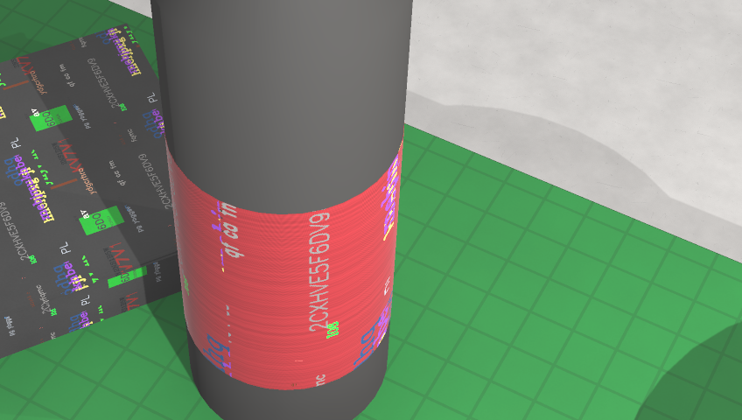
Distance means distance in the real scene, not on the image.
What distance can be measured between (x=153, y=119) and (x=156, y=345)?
113mm

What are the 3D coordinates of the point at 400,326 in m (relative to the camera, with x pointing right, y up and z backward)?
(0.013, -0.053, -0.707)

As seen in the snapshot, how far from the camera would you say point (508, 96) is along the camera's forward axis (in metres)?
2.041

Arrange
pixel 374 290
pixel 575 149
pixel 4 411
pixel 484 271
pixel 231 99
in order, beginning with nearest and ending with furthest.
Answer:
pixel 231 99 < pixel 374 290 < pixel 4 411 < pixel 484 271 < pixel 575 149

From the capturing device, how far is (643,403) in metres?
0.685

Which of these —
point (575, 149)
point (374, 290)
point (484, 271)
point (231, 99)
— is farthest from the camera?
point (575, 149)

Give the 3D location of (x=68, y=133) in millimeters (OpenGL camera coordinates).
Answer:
(-142, 36, -734)

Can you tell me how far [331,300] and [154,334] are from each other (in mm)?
135

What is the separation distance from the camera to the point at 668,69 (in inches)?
81.91

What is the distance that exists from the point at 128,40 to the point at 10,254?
0.139 metres

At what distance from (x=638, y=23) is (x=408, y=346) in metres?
1.509

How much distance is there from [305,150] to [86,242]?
20.5cm

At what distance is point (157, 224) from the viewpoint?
702 millimetres

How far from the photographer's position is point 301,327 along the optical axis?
0.603 metres

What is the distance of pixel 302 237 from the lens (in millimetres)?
559

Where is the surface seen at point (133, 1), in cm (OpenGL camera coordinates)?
(-32.4, 28.4, -213.0)

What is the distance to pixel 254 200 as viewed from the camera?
54.3cm

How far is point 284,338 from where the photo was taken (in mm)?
608

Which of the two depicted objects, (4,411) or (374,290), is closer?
(374,290)

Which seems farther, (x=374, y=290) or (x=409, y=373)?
(x=409, y=373)

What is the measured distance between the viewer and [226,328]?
2.013 feet

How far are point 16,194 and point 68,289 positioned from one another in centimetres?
6.0
